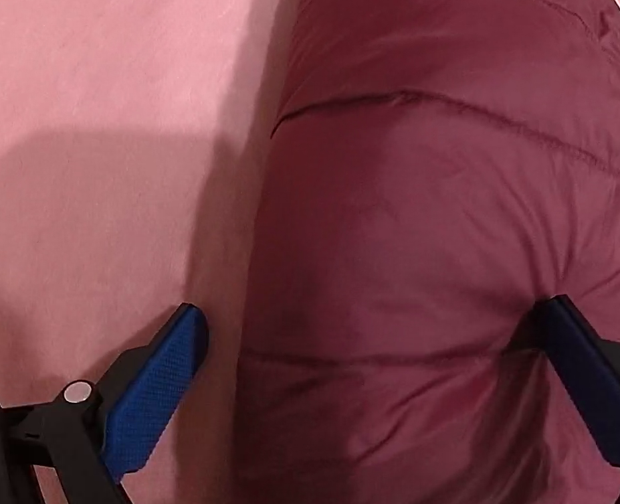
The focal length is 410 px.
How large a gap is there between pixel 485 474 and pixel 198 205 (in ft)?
0.368

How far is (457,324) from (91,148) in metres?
0.118

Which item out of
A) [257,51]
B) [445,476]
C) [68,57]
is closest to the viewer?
[445,476]

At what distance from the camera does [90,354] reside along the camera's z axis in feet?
0.344

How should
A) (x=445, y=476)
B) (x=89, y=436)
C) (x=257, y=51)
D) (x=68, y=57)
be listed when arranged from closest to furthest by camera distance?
1. (x=89, y=436)
2. (x=445, y=476)
3. (x=68, y=57)
4. (x=257, y=51)

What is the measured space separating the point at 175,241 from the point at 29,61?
0.085 metres

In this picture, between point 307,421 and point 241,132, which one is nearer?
point 307,421

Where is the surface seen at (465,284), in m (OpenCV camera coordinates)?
(0.038, 0.009, 0.095)

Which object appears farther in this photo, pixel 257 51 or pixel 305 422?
pixel 257 51

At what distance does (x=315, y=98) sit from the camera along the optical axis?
103 millimetres

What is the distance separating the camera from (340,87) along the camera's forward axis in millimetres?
100

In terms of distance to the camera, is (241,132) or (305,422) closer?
(305,422)

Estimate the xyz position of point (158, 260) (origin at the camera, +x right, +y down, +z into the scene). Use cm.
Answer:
(-4.5, 0.4, 11.8)

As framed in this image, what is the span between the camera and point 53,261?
0.105 metres

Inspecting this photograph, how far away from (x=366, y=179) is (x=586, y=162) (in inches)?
2.93

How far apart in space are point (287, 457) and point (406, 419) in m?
0.031

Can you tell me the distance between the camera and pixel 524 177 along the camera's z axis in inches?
3.84

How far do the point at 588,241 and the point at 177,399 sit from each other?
12.8cm

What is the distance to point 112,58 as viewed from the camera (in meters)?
0.120

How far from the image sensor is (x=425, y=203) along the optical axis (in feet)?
0.300

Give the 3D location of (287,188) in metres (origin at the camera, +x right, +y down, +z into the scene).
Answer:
(-0.006, -0.016, 0.103)

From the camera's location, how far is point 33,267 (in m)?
0.103

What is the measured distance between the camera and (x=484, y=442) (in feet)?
0.299
